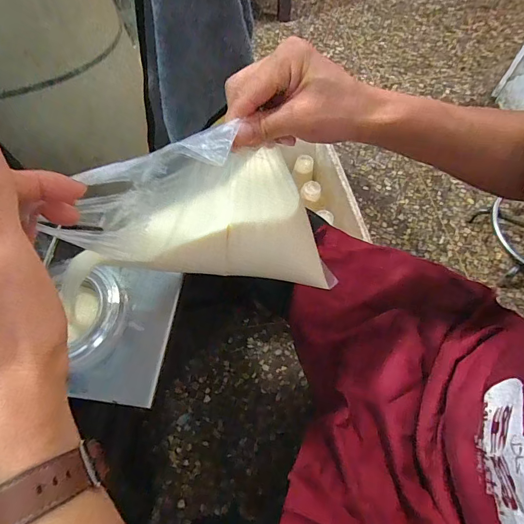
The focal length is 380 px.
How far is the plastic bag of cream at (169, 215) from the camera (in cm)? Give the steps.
Opposite edges: (37, 230), (323, 262)
Physical size ≈ 28.0 cm
Apparent size = √((323 - 37)² + (262 - 230)²) = 288 px
Distance = focal length · physical size / apparent size = 380 · 28.0 / 288 = 36.9 cm
